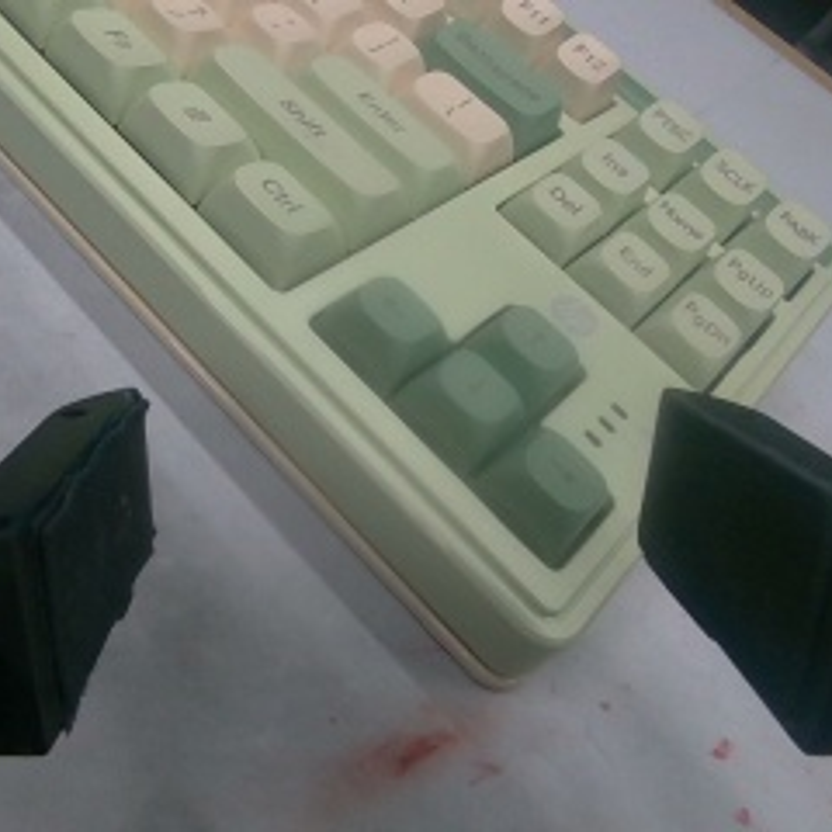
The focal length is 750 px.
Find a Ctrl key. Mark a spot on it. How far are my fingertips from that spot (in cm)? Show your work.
Where the fingertips would meet: at (391, 440), depth ≈ 11.0 cm
Ctrl key: at (265, 213), depth ≈ 12.9 cm
Forward = object depth - fingertip depth = 12.9 - 11.0 = 1.9 cm
Right of the fingertips ≈ -2.0 cm
Down from the fingertips ≈ -3.9 cm
Total distance = √(forward² + right² + down²) = √(1.9² + (-2.0)² + (-3.9)²) = 4.8 cm
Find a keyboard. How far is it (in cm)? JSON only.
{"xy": [438, 240], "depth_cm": 14.7}
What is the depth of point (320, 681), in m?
0.117
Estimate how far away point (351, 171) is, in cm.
14.0
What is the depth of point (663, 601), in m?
0.149
